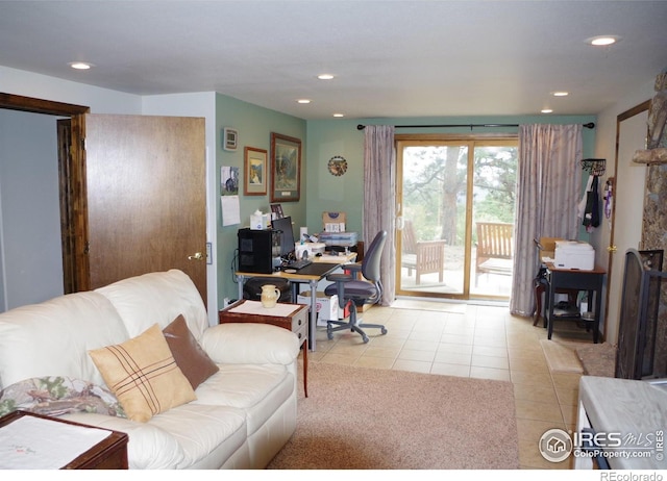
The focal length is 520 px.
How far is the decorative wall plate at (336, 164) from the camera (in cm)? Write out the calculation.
Edge pixels: (337, 155), (337, 176)
Physical size: about 28.2 cm
Size in pixels = 176 - 155 = 21 px
Depth = focal length * physical size / size in pixels = 520 * 28.2 / 21 = 698.3 cm
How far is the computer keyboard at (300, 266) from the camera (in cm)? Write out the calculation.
Edge pixels: (286, 267), (312, 262)
Physical size: about 25.1 cm
Size in pixels = sqrt((312 - 286)^2 + (267 - 262)^2) = 26 px
Depth = focal length * physical size / size in pixels = 520 * 25.1 / 26 = 502.0 cm
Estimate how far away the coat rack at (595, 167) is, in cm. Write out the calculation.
Edge pixels: (581, 167), (606, 167)
Physical size: about 25.9 cm
Size in pixels = 606 - 581 = 25 px
Depth = focal length * physical size / size in pixels = 520 * 25.9 / 25 = 538.7 cm
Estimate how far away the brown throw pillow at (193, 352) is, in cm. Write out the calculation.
Edge pixels: (169, 324), (207, 379)
Physical size: about 34.8 cm
Size in pixels = sqrt((207 - 169)^2 + (379 - 324)^2) = 67 px
Depth = focal length * physical size / size in pixels = 520 * 34.8 / 67 = 270.1 cm
